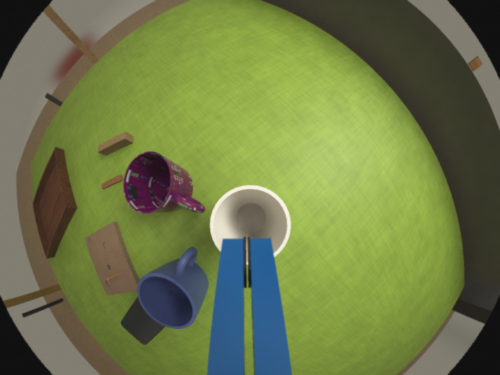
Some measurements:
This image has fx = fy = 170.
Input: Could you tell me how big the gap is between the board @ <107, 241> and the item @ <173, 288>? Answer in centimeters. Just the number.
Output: 5.8
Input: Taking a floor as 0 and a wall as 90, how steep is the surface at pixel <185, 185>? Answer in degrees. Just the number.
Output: 89
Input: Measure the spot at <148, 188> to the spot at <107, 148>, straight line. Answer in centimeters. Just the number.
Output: 13.5
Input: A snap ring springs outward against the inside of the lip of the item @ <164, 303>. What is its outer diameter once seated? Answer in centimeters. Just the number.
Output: 7.6
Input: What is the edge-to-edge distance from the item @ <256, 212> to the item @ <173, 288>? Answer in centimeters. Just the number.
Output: 5.2
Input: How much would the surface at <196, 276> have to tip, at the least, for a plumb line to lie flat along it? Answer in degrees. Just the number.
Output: 3
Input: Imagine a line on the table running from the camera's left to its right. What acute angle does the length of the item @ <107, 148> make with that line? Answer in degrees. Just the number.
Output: 12
